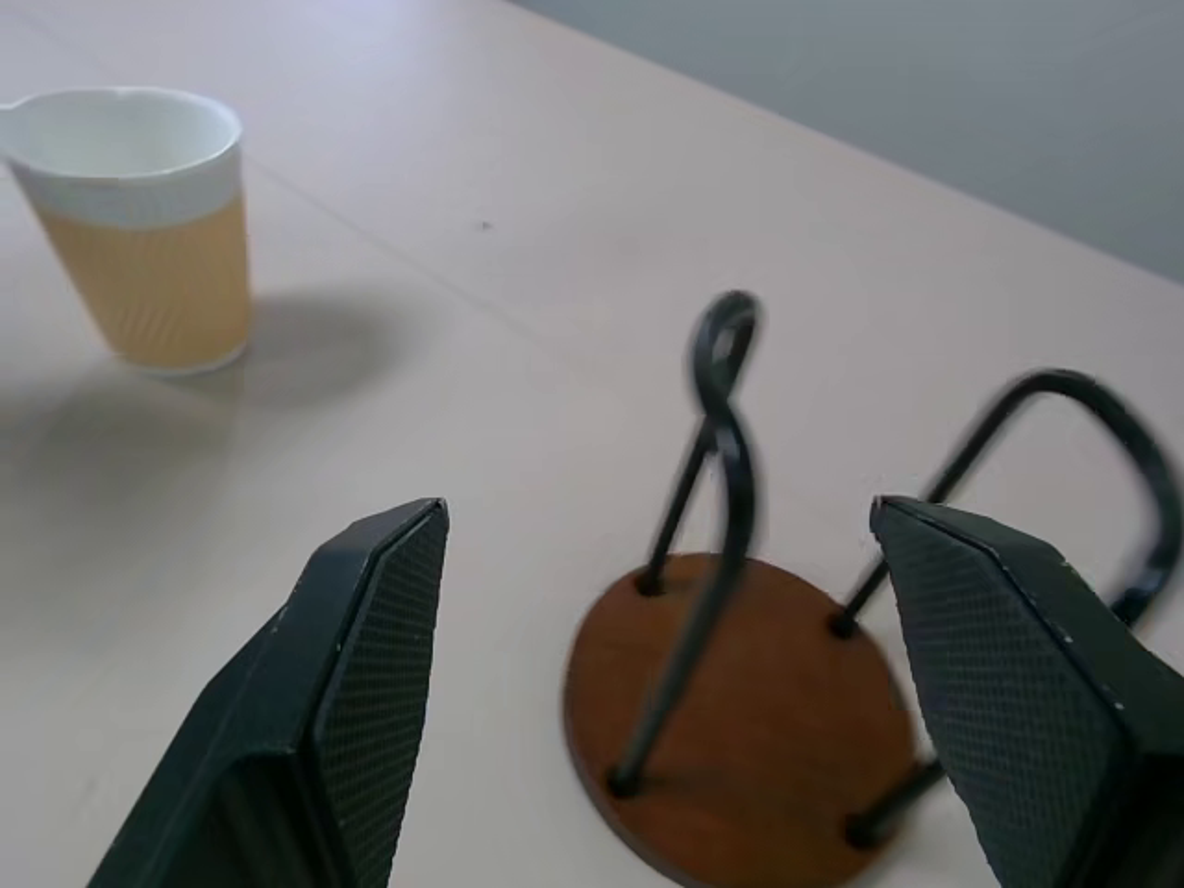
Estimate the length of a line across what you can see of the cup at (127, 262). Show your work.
Real span ≈ 10.2 cm
Endpoints: (117, 87), (133, 364)
Span in the image = sqrt((133 - 117)^2 + (364 - 87)^2) = 277 px
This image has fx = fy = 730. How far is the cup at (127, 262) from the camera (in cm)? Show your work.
Distance from the camera = focal length * real span / span in the image = 730 * 10.2 / 277 = 26.9 cm
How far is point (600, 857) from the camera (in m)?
0.19
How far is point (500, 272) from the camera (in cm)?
37.7
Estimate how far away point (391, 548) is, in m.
0.08
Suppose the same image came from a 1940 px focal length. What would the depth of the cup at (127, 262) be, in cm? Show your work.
Distance from the camera = focal length * real span / span in the image = 1940 * 10.2 / 277 = 71.4 cm
